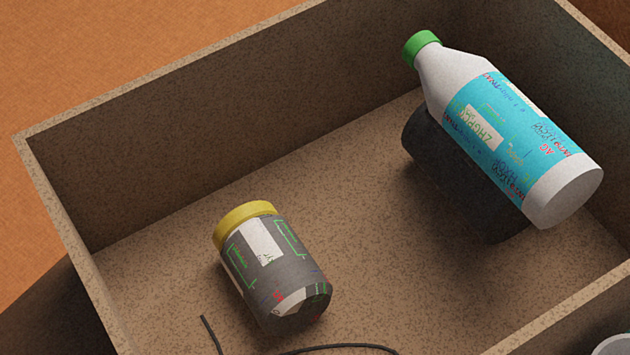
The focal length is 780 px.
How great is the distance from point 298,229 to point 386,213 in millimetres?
78

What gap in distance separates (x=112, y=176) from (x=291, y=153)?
0.179 m

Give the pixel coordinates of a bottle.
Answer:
[503,132]

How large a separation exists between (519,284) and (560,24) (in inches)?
8.29

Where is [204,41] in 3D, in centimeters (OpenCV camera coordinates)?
(-25.5, -31.3, 181.5)

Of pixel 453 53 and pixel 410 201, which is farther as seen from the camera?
pixel 410 201

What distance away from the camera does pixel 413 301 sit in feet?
2.093

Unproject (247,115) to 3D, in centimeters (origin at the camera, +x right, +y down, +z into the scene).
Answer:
(-5.6, -5.1, 64.7)

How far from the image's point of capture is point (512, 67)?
67.9 centimetres

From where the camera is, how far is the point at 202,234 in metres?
0.679

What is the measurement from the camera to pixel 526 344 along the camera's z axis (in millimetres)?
448

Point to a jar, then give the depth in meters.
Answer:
(271, 268), 0.589 meters

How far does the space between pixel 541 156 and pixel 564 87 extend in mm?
136

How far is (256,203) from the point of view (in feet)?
2.059

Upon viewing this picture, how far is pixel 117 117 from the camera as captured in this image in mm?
567

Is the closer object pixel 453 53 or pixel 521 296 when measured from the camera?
pixel 453 53

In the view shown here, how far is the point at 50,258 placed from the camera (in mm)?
1511

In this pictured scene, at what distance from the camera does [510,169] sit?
528 millimetres
